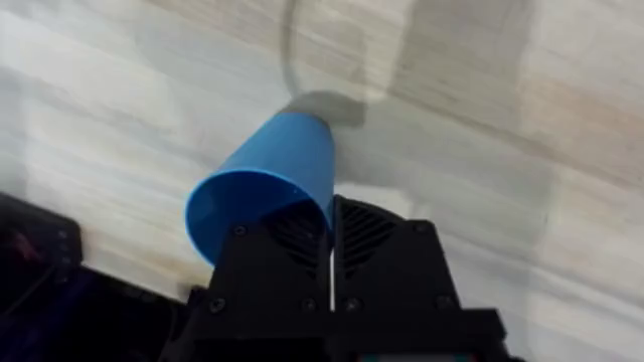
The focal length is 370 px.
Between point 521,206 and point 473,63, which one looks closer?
point 473,63

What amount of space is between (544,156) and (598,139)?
0.103 feet

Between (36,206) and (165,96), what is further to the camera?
(36,206)

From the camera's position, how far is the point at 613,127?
0.229 m

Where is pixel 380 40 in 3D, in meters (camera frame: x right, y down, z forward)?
(0.034, -0.084, 0.228)

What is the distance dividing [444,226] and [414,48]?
0.465ft

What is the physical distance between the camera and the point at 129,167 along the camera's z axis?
322mm

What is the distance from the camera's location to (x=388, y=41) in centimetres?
22.7

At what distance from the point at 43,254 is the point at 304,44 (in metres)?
0.374

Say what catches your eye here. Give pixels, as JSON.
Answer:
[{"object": "blue tumbler", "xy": [264, 186]}]

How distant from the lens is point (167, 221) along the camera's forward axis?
1.145ft

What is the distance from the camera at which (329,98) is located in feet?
0.834

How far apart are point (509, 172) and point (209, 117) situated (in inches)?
8.76

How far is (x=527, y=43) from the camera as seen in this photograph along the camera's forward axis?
214mm

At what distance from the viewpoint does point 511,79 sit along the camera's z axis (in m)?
0.226

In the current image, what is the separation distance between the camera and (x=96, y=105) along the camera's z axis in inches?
11.58

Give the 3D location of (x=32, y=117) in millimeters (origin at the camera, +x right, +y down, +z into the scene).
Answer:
(-250, -50, 313)

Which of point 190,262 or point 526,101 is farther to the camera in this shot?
point 190,262
